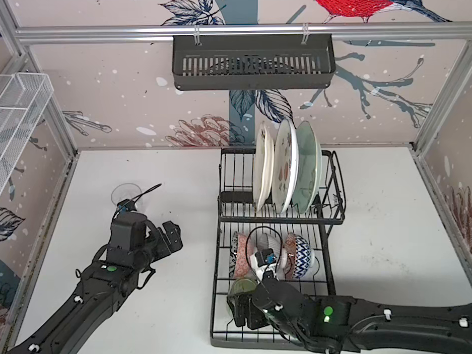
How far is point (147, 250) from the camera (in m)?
0.745
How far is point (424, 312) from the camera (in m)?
0.506
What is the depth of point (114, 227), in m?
0.655
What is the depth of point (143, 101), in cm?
114.0
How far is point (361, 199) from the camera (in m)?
1.092
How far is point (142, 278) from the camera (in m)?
0.938
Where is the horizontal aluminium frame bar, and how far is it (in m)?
(23, 33), 0.941 m
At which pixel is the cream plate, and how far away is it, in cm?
(263, 175), 69.6 cm
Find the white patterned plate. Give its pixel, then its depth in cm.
(287, 185), 69.2 cm
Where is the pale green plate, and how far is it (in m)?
(306, 190), 0.692 m
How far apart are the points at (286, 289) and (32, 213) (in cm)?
87.8
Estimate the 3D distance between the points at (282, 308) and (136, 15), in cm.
77.4
